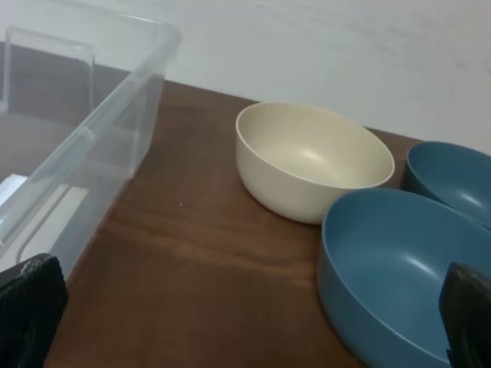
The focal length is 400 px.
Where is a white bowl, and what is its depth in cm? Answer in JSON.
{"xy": [311, 156], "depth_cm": 48.8}
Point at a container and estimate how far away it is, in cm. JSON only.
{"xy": [13, 75], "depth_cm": 41.6}
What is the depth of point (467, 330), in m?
0.084
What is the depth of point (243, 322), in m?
0.281
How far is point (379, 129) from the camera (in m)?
0.618
